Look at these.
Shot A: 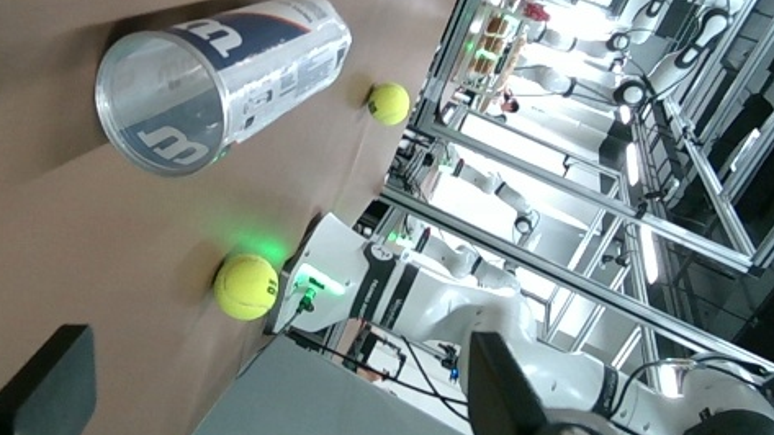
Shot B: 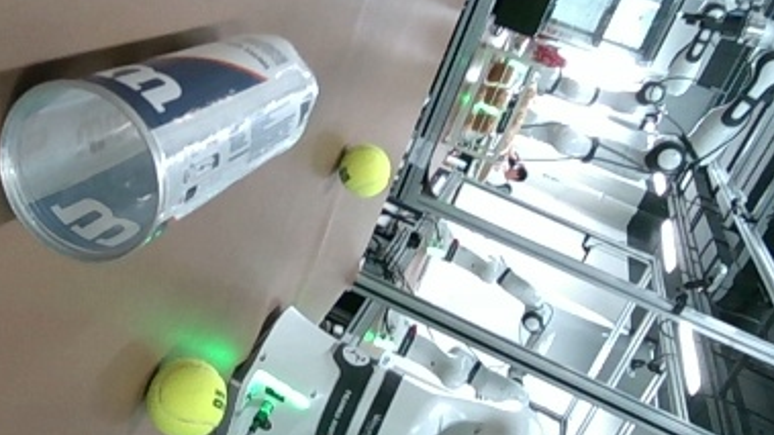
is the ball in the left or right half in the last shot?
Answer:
left
